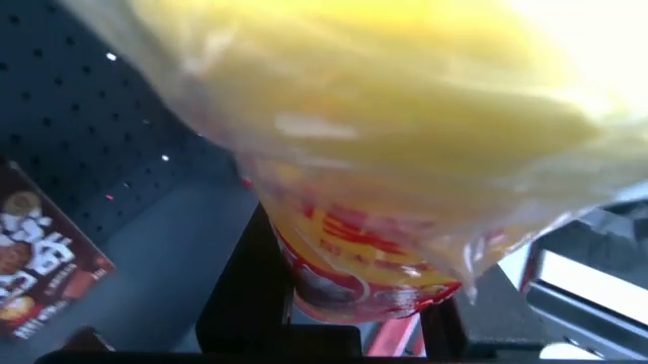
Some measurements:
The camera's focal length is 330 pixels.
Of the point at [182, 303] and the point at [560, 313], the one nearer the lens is the point at [182, 303].
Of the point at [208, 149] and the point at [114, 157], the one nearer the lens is the point at [114, 157].
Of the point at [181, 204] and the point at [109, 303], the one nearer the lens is the point at [109, 303].
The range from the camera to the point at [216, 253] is 33.5 centimetres.
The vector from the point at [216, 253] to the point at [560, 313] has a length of 41.1 centimetres.
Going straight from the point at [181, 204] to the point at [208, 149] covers 8.2 centimetres.
